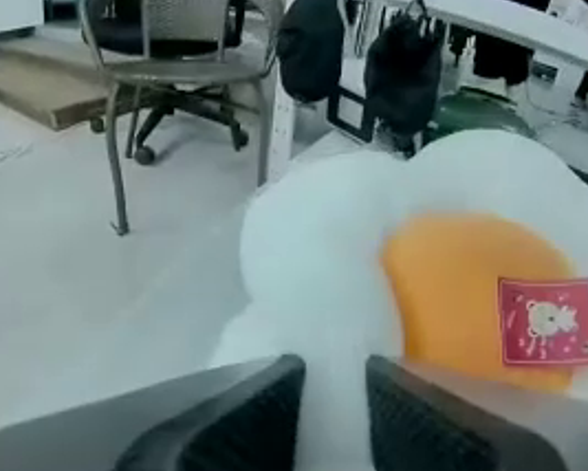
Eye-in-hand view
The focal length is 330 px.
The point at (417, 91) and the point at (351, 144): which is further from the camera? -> the point at (351, 144)
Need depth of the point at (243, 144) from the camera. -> 128.5cm
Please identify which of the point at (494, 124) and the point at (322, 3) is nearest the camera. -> the point at (322, 3)
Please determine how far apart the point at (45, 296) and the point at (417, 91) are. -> 87.5cm
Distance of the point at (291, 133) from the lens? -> 80.9cm
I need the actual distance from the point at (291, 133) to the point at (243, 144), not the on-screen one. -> 52.6cm
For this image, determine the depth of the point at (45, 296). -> 65.8cm
